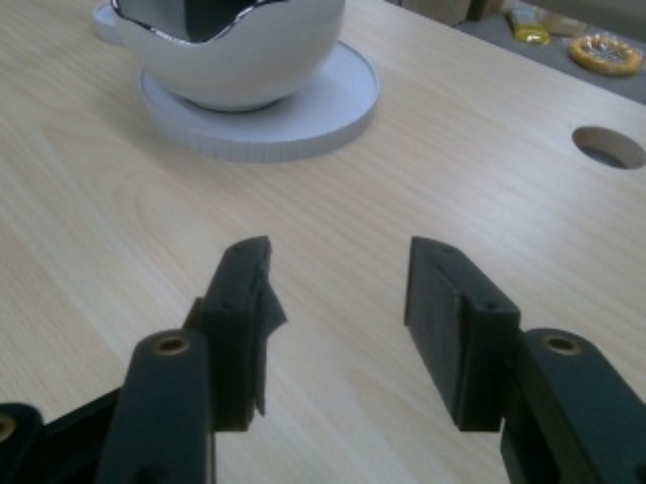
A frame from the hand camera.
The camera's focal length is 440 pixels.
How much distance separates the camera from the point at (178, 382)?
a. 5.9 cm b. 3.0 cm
a
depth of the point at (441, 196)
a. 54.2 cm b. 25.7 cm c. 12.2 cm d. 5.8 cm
b
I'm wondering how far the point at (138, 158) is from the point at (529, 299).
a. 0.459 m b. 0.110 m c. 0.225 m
c
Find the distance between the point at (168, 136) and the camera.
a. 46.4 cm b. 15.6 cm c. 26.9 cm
c
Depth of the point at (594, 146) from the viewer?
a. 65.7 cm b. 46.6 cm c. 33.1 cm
c
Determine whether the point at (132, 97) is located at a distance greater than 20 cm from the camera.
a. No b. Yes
b
